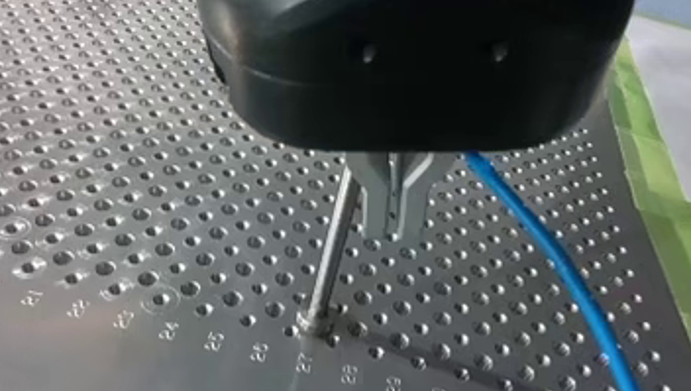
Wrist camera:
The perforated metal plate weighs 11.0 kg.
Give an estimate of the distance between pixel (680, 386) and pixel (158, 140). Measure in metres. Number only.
0.311
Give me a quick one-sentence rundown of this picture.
A black gripper housing with grey jaws hangs over a perforated metal plate with numbered columns, next to a thin metal rod and a blue cable.
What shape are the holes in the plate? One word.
Round
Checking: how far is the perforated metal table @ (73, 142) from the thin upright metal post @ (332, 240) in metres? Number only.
0.188
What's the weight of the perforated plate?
The perforated plate weighs 11.0 kg.
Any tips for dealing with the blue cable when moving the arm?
Keep it slack and don't snag it.
